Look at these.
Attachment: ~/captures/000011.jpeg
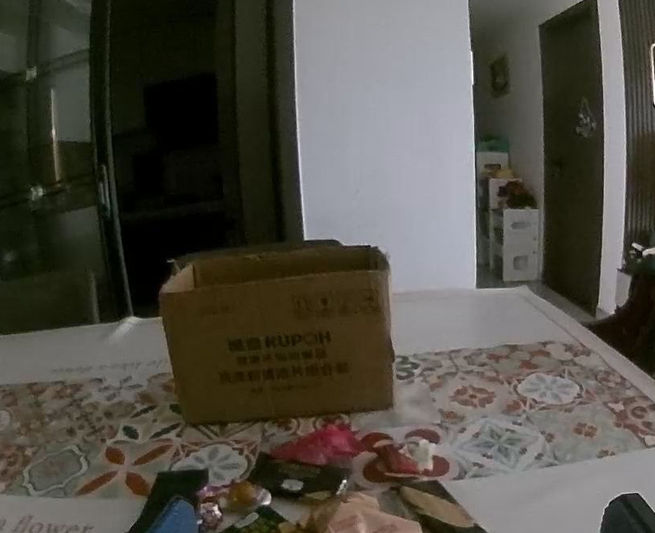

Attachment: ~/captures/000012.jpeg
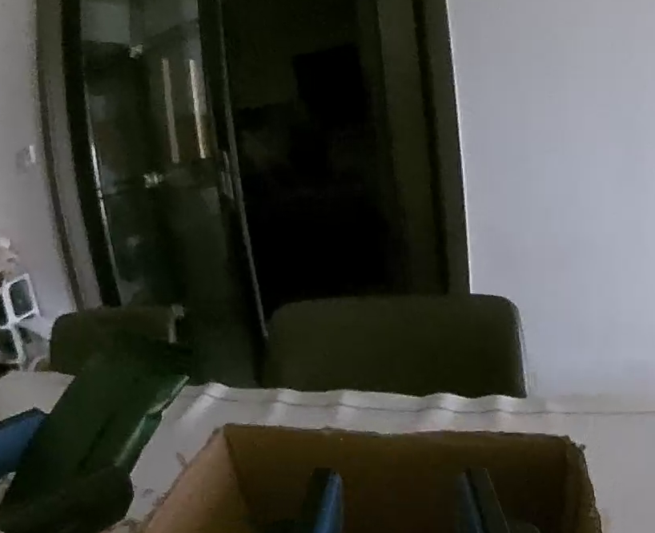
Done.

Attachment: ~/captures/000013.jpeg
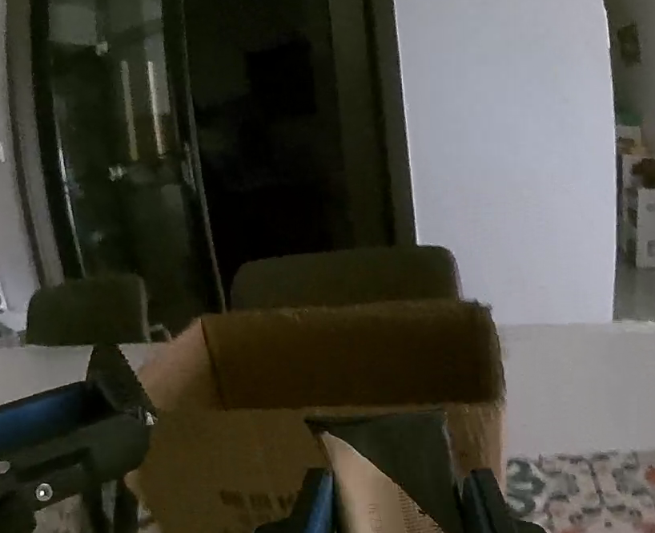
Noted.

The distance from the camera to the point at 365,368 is 1.2 ft.
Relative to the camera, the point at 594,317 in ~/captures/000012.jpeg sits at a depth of 4.0 ft.
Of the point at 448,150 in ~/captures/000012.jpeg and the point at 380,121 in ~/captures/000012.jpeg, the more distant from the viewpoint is the point at 380,121 in ~/captures/000012.jpeg.
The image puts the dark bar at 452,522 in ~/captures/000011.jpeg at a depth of 1.0 ft.
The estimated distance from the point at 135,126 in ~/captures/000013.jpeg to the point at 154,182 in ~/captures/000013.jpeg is 0.8 ft.
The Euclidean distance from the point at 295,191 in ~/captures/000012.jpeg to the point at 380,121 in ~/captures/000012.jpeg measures 1.2 ft.
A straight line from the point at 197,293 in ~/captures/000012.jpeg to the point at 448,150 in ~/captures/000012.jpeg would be 3.5 ft long.
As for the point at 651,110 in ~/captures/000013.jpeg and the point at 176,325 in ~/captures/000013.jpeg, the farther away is the point at 651,110 in ~/captures/000013.jpeg.
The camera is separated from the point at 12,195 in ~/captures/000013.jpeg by 5.9 ft.
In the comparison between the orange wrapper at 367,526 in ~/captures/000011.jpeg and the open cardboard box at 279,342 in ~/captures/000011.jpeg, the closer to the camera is the orange wrapper.
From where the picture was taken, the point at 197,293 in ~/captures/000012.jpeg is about 6.0 ft away.
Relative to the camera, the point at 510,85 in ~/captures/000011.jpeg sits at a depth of 12.9 ft.
